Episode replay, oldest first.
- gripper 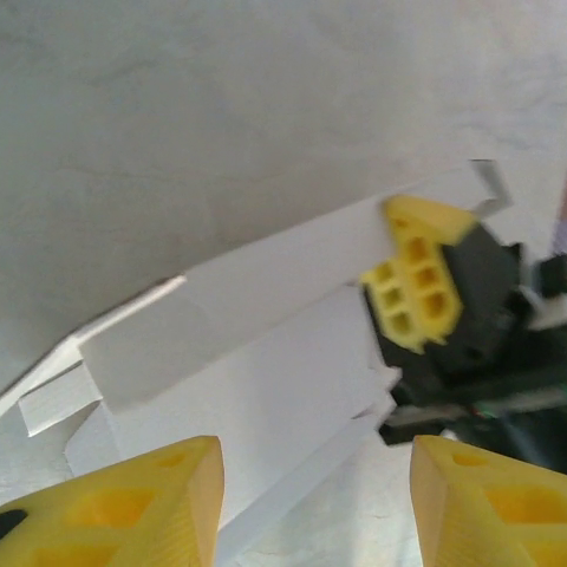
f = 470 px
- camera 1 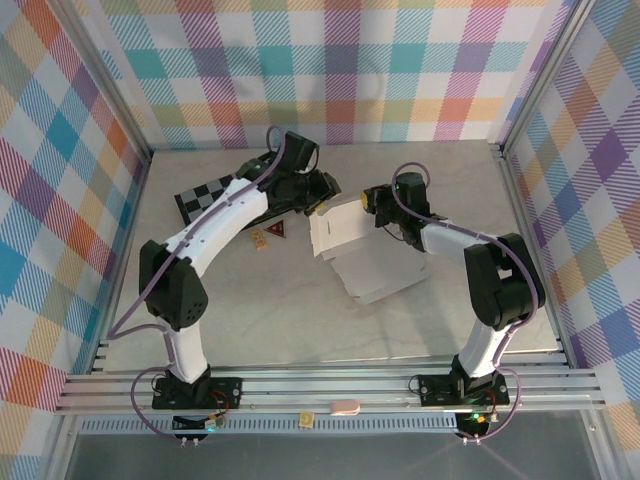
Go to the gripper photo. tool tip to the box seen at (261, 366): 0.250 m
